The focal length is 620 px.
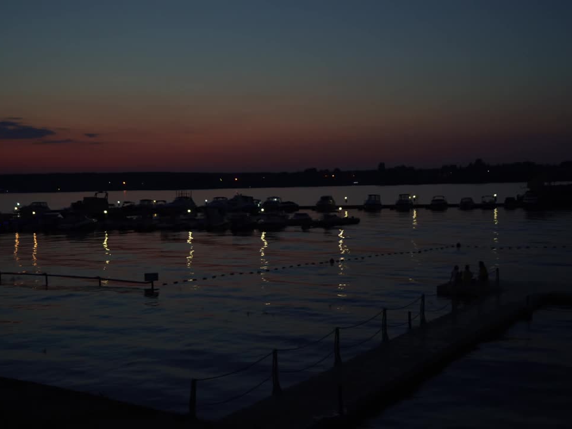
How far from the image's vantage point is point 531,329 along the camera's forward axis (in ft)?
81.6

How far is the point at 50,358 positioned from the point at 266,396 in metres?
8.88

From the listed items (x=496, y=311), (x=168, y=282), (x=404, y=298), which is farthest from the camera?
(x=168, y=282)

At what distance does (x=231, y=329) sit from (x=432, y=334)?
9.06 meters

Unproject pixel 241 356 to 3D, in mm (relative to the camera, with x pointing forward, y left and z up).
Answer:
(21985, 1573, -4994)

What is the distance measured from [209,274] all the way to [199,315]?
1455 cm

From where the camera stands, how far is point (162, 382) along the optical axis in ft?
62.9

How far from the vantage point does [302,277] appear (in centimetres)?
4193

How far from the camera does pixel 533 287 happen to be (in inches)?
1225

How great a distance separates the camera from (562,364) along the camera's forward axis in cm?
2019

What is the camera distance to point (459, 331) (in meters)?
21.6

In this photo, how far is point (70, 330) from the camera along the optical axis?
26.7 metres

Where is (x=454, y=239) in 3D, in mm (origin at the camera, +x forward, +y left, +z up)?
(69172, -18986, -2860)

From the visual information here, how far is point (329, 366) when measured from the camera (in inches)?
798

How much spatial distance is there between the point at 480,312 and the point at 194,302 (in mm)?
15059

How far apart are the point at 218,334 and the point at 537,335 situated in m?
12.6

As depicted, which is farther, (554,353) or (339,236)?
(339,236)

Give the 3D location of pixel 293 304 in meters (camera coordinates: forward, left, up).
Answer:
(32.12, -0.39, -4.63)

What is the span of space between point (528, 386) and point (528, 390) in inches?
15.4

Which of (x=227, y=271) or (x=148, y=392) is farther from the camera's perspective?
(x=227, y=271)

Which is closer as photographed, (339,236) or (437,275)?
(437,275)

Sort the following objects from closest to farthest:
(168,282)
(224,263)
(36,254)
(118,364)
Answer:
(118,364), (168,282), (224,263), (36,254)

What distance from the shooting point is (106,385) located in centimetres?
1896
